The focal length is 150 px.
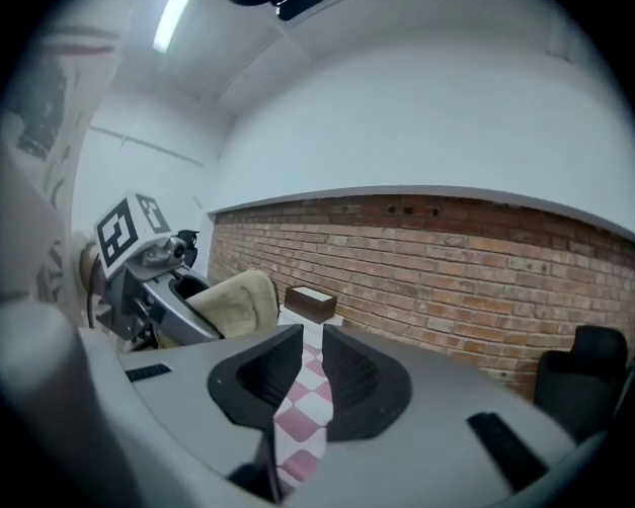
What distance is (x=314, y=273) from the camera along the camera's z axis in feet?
2.872

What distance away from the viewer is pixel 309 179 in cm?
81.3

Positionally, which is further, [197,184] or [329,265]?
[197,184]

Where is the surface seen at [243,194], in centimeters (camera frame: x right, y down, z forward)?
(-67.7, -54.3, 127.2)

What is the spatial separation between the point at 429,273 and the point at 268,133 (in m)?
1.661

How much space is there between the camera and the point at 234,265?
1.466 meters

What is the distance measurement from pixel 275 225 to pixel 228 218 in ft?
3.255

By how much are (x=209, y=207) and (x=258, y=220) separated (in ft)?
4.313

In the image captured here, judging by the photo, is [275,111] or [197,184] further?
[197,184]

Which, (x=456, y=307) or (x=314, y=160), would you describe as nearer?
(x=456, y=307)

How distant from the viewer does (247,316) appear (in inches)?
5.30

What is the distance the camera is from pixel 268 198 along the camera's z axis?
1.026 metres

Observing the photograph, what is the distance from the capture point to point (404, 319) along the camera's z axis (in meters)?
0.580

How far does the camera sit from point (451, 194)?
0.465m

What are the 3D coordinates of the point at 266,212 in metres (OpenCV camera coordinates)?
(-0.424, -0.352, 1.222)

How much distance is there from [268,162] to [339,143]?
65.3 centimetres

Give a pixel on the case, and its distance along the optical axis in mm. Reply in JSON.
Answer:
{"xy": [236, 299], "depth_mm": 136}

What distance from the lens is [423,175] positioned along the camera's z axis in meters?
0.476
